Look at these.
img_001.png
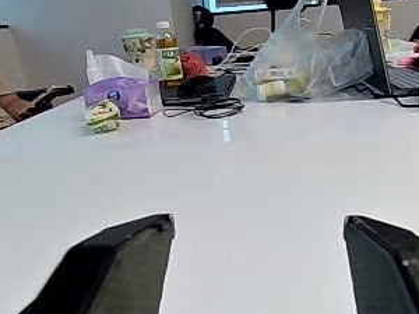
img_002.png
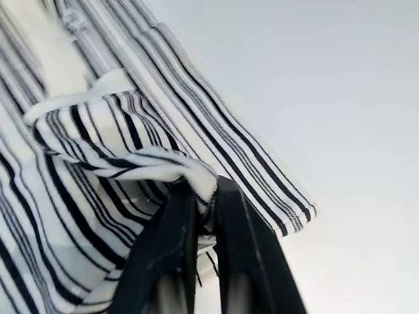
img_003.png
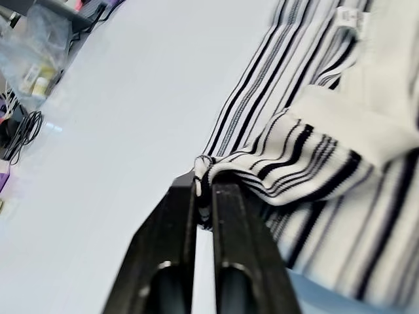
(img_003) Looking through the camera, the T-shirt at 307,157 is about 8.6 cm away.
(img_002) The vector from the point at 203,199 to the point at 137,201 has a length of 4.0 cm.
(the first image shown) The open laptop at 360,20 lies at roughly 87.2 cm from the camera.
